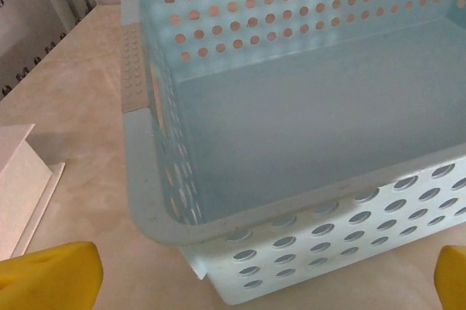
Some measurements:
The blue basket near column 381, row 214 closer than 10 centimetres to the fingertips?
Yes
